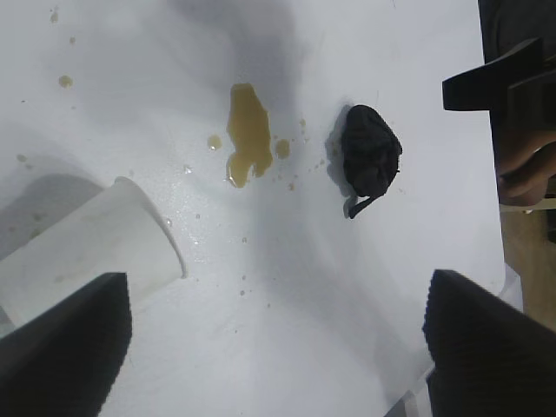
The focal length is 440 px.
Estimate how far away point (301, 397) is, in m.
0.42
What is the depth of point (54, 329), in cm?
8.7
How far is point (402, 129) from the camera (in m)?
0.53
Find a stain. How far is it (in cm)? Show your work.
Pixel: (248, 122)
Edge pixels: (249, 84), (249, 169)
Size in pixels = 169 - 84 = 85 px
Real size ~ 7.1 cm
Distance from the camera = focal length * real size / size in pixels = 440 * 7.1 / 85 = 36.8 cm
